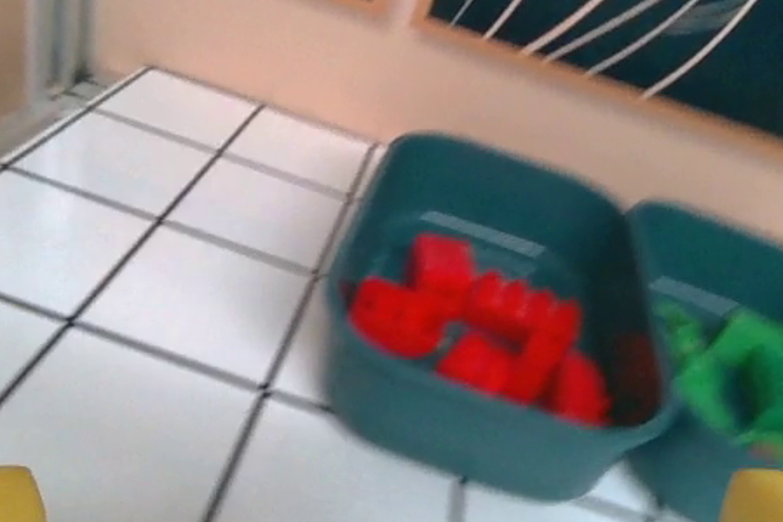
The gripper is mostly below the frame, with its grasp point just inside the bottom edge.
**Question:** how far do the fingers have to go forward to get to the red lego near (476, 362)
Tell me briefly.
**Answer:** 22.2 cm more.

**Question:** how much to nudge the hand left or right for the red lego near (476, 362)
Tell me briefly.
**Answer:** 5.1 cm to the right, more or less.

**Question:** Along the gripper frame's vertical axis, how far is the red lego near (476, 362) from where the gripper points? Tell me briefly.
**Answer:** It's 13.5 cm down in the gripper's frame.

